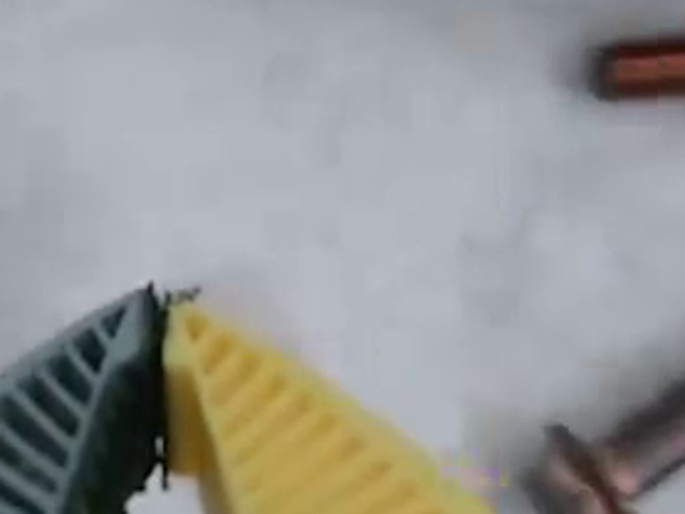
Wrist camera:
depth of point (293, 18): 16.6 centimeters
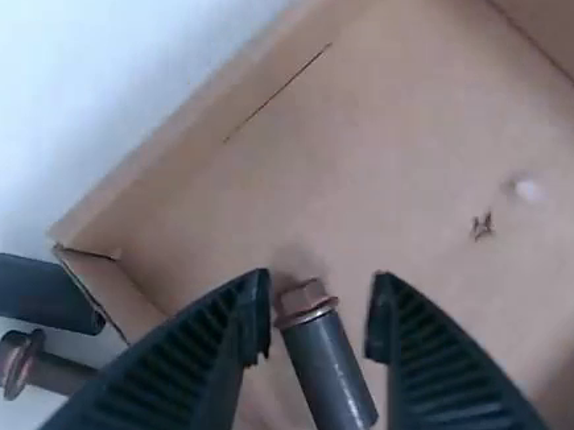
depth of the cardboard box located at (309, 46): 19.0 centimeters
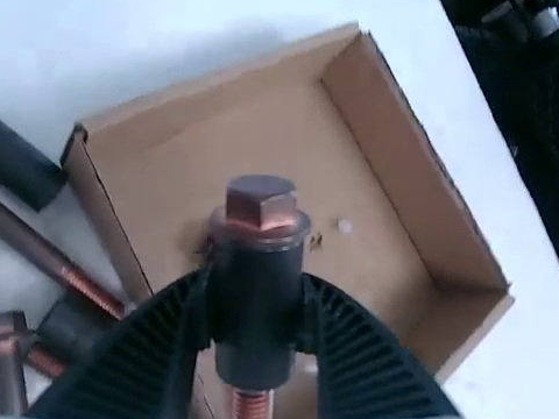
depth of point (118, 345): 10.0 centimeters
